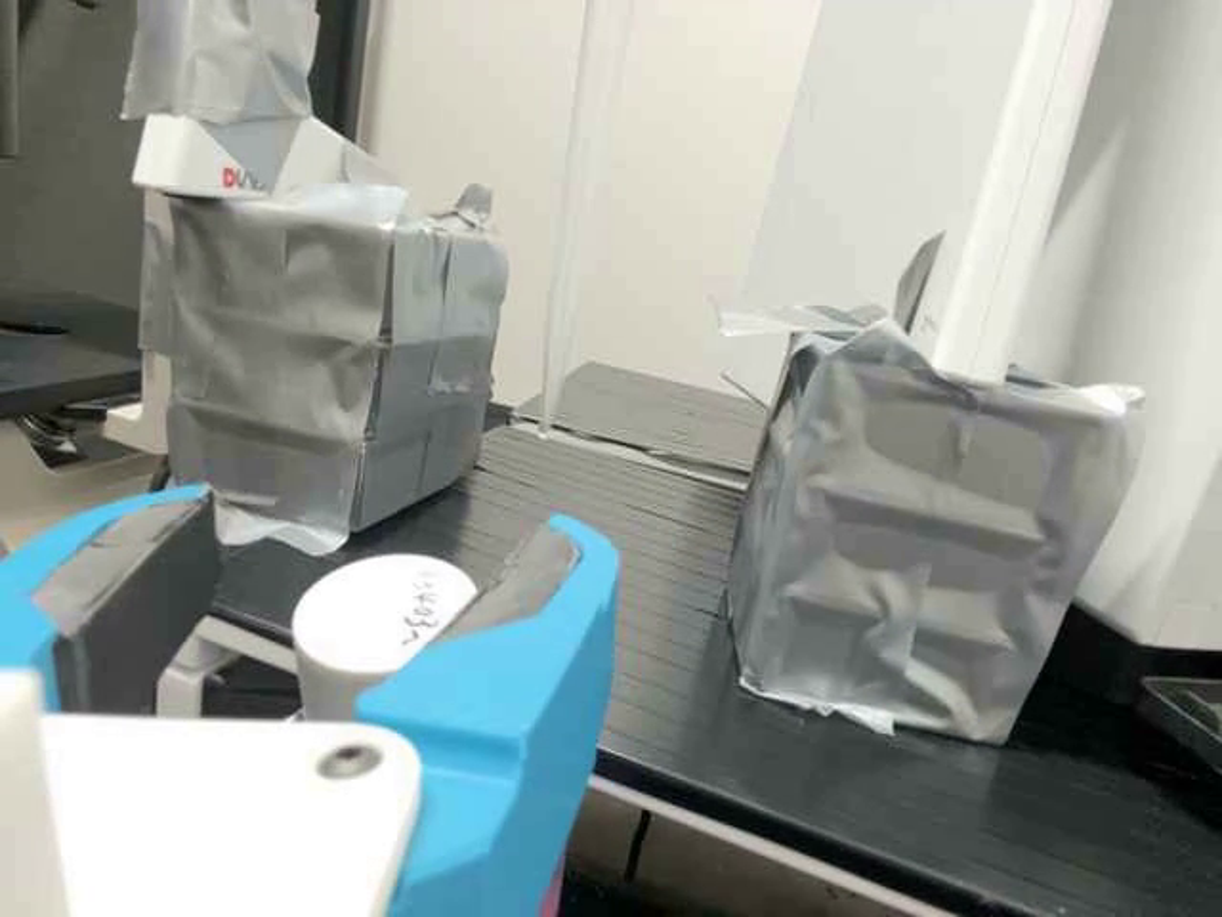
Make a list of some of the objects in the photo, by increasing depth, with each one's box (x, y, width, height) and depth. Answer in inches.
gray tape-wrapped box: [727, 319, 413, 424]; 10.1 in
gray tape-wrapped box: [141, 185, 367, 354]; 11.7 in

